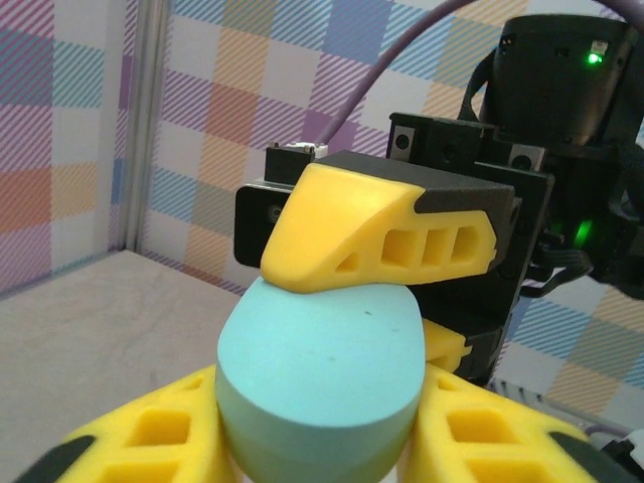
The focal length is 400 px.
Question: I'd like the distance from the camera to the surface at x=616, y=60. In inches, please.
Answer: Roughly 6.6 inches

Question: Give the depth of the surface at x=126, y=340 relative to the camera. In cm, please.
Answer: Roughly 52.8 centimetres

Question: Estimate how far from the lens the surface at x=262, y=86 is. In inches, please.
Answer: Roughly 25.8 inches

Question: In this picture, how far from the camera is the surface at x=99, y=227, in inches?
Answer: Roughly 28.4 inches

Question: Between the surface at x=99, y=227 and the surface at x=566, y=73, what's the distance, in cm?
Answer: Roughly 75.0 centimetres

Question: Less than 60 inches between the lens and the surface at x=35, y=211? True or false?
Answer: True

